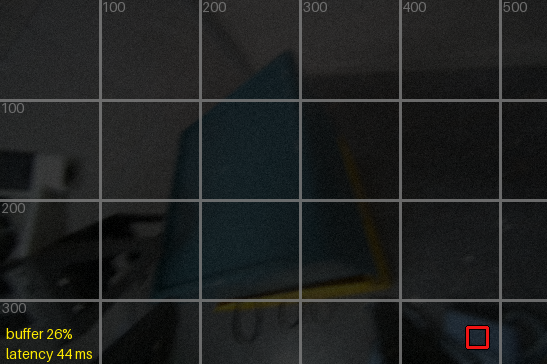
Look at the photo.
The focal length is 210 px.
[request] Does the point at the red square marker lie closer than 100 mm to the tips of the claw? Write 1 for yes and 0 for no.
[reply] 0
